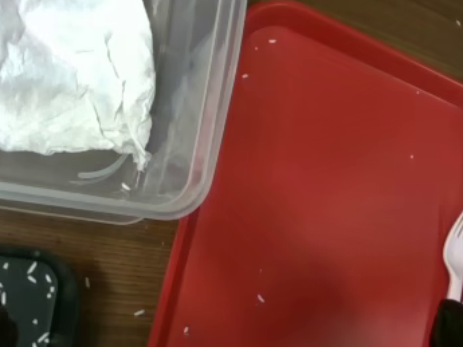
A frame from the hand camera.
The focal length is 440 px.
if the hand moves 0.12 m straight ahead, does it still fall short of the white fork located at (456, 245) Yes
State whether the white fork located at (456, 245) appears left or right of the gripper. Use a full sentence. Compared with the jaws, the white fork located at (456, 245) is off to the right.
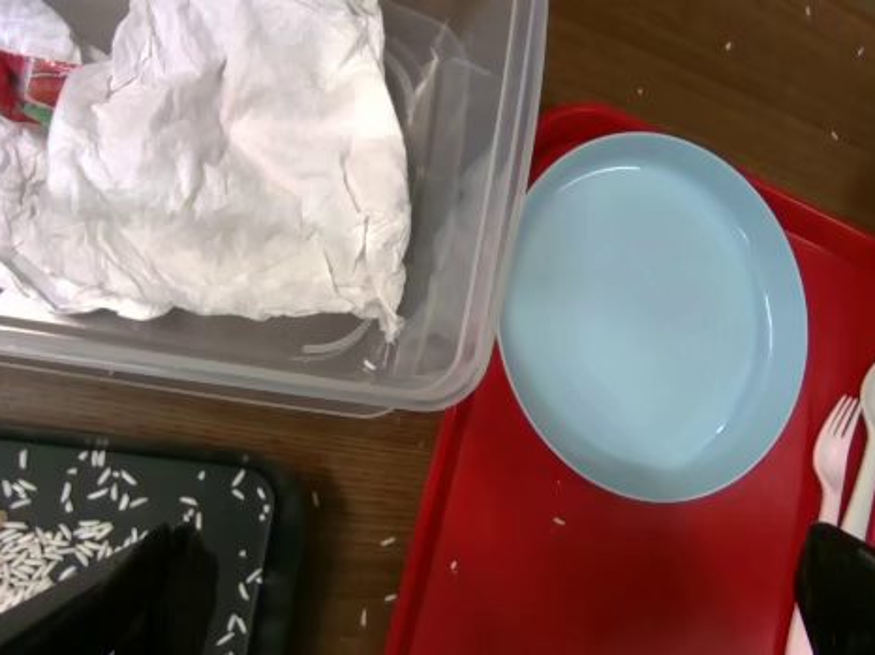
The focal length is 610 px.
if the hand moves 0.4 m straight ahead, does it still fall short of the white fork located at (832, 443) No
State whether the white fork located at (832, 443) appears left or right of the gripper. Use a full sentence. Compared with the jaws, the white fork located at (832, 443) is off to the right.
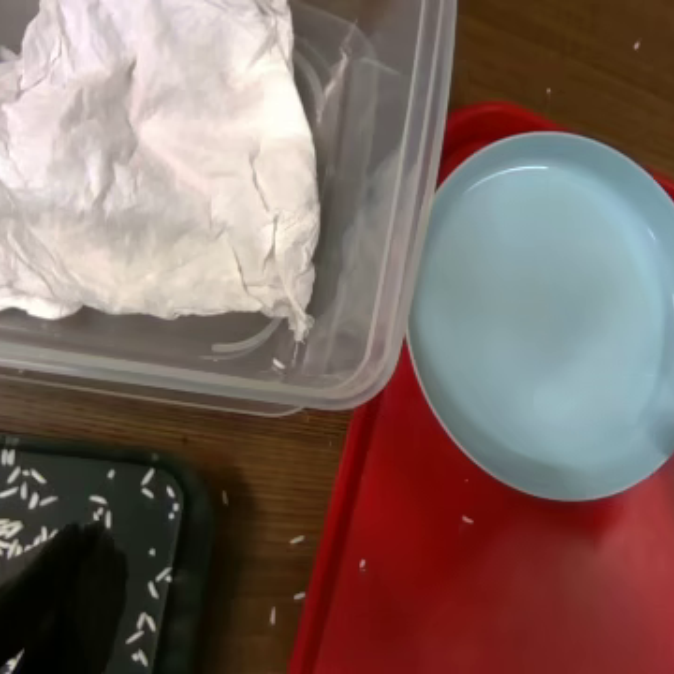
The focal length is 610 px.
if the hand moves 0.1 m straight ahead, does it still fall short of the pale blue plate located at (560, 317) Yes
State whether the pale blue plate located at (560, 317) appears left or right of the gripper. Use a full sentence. Compared with the jaws, the pale blue plate located at (560, 317) is off to the right.
